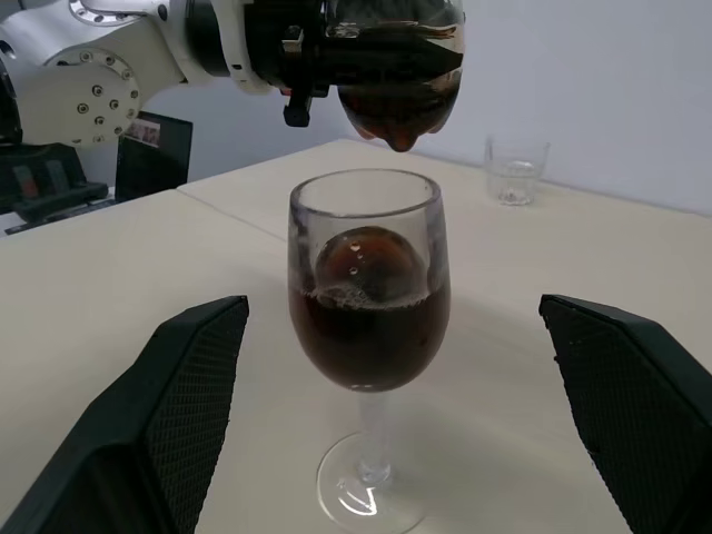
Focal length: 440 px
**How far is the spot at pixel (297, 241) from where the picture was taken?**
roughly 17.7 centimetres

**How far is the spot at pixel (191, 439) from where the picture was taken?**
roughly 7.1 centimetres

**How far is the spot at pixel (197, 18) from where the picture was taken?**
roughly 23.8 centimetres

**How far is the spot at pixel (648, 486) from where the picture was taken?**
roughly 6.8 centimetres

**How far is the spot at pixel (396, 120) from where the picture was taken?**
roughly 22.8 centimetres

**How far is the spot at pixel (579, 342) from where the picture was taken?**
roughly 8.8 centimetres

